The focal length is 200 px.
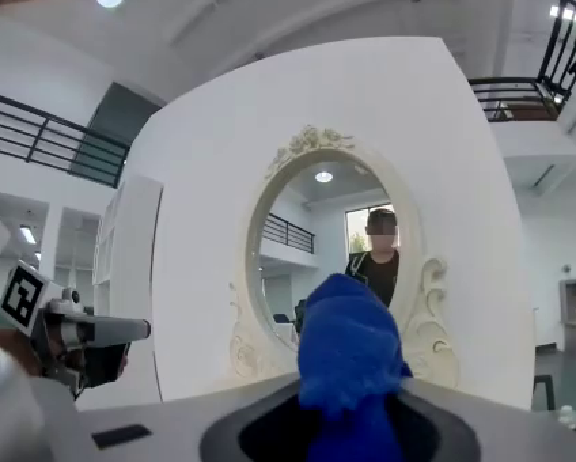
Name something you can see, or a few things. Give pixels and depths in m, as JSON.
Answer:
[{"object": "blue cloth", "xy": [348, 336], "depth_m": 0.076}]

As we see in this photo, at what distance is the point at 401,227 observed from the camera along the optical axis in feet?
1.298

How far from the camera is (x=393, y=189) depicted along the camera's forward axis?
43.0 centimetres

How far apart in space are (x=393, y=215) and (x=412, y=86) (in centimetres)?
45.1

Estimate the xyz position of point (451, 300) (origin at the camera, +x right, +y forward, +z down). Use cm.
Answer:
(31.9, 30.1, 13.1)

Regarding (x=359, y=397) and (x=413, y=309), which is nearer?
(x=359, y=397)

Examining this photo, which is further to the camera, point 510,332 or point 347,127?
point 347,127

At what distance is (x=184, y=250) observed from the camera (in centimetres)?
102.0

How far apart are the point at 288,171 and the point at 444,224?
0.485 meters

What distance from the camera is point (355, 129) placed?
1.876 feet

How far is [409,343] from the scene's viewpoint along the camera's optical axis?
1.049ft

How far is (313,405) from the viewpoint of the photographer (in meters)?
0.062

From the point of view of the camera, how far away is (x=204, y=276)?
0.858 m

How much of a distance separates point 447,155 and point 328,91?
0.513 metres

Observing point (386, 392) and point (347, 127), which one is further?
point (347, 127)

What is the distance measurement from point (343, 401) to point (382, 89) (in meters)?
0.792

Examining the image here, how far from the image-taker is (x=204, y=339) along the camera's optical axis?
78.6 centimetres

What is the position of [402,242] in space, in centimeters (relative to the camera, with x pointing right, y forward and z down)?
(23.9, 38.5, 1.8)
